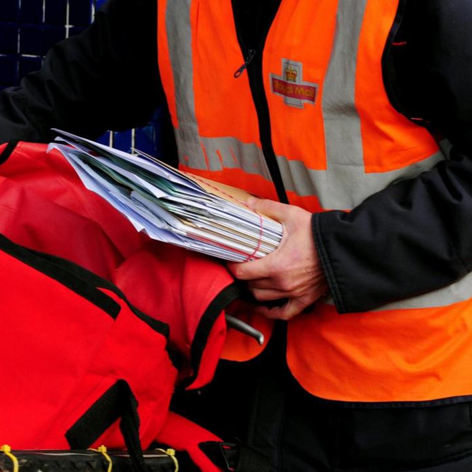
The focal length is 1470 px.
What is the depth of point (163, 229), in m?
1.359
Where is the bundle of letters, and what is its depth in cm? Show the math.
Position in the image: (172, 201)
Opposite edges: (50, 146), (275, 248)
Span in the image = √((275 - 50)² + (248 - 146)²) = 247 px
True span ≈ 23.0 cm
Distance = focal length · true span / span in the image = 1470 · 23.0 / 247 = 136.9 cm
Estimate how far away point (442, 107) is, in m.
1.370
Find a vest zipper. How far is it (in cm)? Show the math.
Position in the image: (262, 111)
Opposite edges: (238, 33), (281, 202)
Span in the image = √((281 - 238)² + (202 - 33)²) = 174 px
True span ≈ 17.5 cm
Distance = focal length · true span / span in the image = 1470 · 17.5 / 174 = 147.8 cm
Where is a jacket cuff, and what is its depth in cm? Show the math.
Position in the image: (327, 259)
Opposite edges: (317, 213), (338, 311)
Span in the image = √((338 - 317)² + (311 - 213)²) = 100 px
True span ≈ 9.5 cm
Distance = focal length · true span / span in the image = 1470 · 9.5 / 100 = 139.7 cm
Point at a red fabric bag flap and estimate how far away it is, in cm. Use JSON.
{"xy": [97, 245], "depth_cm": 147.6}
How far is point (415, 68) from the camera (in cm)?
138.0
